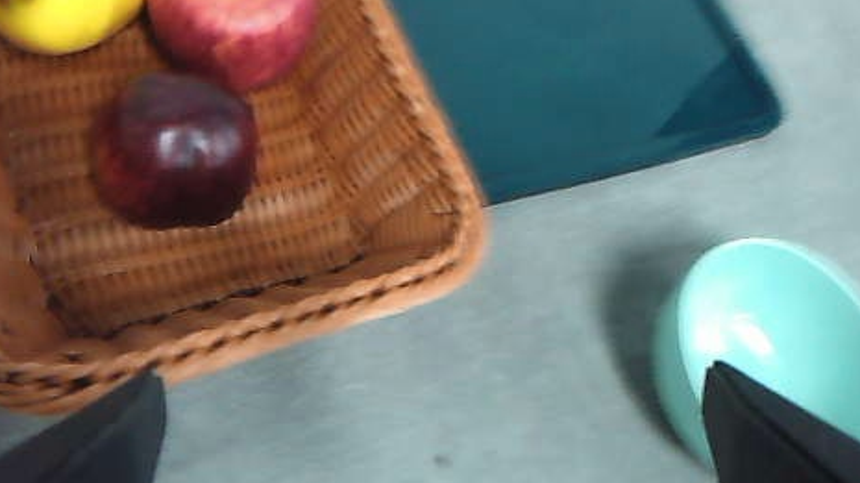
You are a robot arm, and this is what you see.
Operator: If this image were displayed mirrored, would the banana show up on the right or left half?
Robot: right
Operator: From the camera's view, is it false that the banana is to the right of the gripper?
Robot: yes
